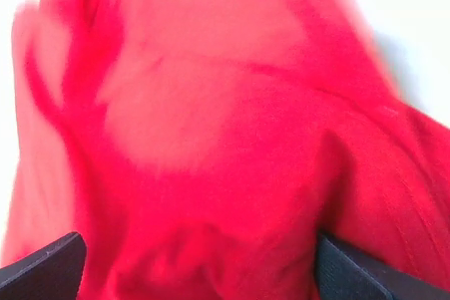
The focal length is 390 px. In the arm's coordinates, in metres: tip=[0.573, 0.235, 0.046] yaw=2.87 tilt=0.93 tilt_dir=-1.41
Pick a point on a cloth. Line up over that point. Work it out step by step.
Cloth: at (214, 118)
Spot straight below the gripper: (195, 239)
Error right in the image: about 0.008 m
Error up in the image: about 0.046 m
Image right, in the arm's axes = (cos(yaw), sin(yaw)) = (cos(2.87), sin(2.87)) = (-0.963, 0.268)
Image up, in the arm's axes = (-sin(yaw), cos(yaw)) = (-0.268, -0.963)
Move = error right * image right + error up * image up = 0.008 * (-0.963, 0.268) + 0.046 * (-0.268, -0.963) = (-0.020, -0.042) m
Target = tip + move = (0.573, 0.235) + (-0.020, -0.042) = (0.553, 0.193) m
Length of the move = sqrt((-0.020)^2 + (-0.042)^2) = 0.047 m
Lined up before the move (within 0.02 m)? 0.047 >= 0.02, so no
